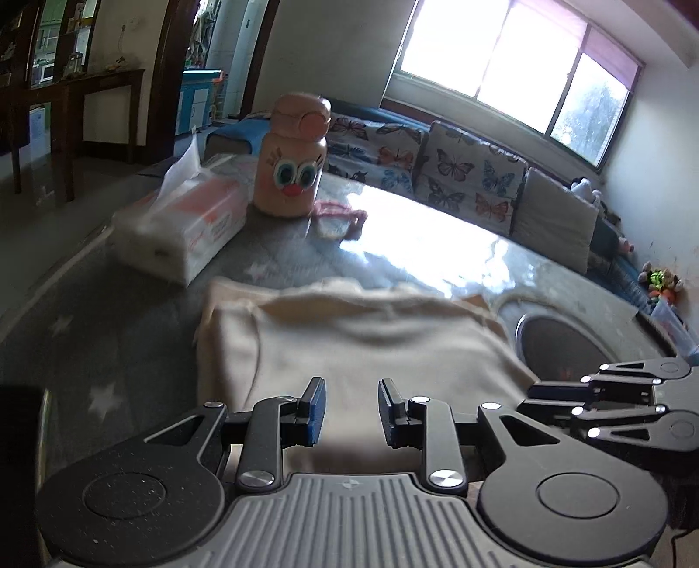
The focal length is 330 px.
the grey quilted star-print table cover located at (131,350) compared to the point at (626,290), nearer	The grey quilted star-print table cover located at (131,350)
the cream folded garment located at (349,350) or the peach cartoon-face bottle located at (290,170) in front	The cream folded garment
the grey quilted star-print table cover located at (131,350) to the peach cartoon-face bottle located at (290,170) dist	258 mm
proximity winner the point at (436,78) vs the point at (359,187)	The point at (359,187)
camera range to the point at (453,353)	252 mm
